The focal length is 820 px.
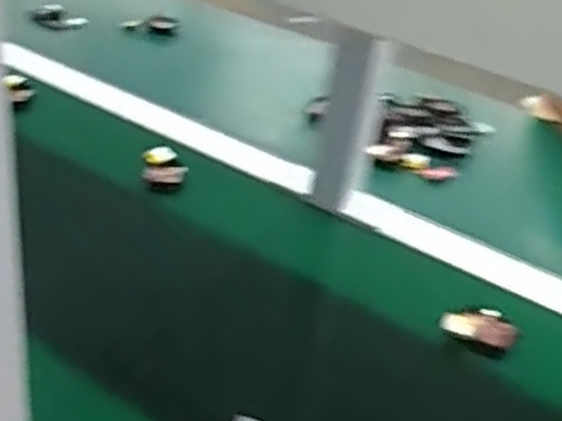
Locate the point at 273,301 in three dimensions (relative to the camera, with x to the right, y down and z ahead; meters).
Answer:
(-0.010, 0.088, 0.810)

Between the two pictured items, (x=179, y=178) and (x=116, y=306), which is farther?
(x=179, y=178)

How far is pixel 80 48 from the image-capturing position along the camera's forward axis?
1.105 metres

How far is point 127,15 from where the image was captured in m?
1.058

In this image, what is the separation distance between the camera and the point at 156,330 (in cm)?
75.7

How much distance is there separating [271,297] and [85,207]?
0.742 ft

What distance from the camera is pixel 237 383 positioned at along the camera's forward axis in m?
0.832

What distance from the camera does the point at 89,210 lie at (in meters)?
0.663

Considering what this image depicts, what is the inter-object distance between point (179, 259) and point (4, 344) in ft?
1.064

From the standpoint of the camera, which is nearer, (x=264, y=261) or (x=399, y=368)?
(x=264, y=261)

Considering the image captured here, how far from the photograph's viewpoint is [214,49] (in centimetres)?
111.8

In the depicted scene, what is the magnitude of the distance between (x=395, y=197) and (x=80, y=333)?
34.1 centimetres

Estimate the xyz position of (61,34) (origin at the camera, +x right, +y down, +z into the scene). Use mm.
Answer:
(-301, -242, 1080)

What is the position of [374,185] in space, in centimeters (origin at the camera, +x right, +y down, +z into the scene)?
(9.0, -2.6, 83.8)

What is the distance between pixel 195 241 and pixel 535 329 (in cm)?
62.7

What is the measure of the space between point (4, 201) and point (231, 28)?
77.5 cm

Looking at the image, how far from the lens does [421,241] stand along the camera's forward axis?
31.17 inches

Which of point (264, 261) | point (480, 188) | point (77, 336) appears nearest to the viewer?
point (77, 336)

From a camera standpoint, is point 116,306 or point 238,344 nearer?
point 116,306

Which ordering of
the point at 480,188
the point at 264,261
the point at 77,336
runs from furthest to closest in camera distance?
the point at 480,188, the point at 264,261, the point at 77,336

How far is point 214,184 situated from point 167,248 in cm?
9.8

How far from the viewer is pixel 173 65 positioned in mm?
1130

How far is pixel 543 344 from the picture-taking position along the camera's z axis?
1.186 metres
